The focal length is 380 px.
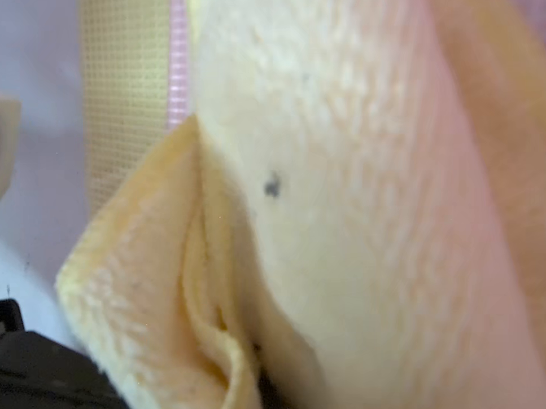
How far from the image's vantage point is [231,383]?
74mm

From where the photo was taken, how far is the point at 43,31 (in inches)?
5.62

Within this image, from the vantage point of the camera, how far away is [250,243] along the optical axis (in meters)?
0.08

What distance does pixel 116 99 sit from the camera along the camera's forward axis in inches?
4.86

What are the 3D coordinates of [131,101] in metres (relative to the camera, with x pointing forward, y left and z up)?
(0.119, 0.046, 0.031)

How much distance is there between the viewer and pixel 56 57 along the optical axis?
0.461 feet

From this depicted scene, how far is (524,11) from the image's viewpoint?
2.35 inches

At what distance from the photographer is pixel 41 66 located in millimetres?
147

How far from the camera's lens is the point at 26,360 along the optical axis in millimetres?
112

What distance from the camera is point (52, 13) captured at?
0.14 m

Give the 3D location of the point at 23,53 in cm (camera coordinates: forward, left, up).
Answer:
(15.4, 10.5, 6.0)
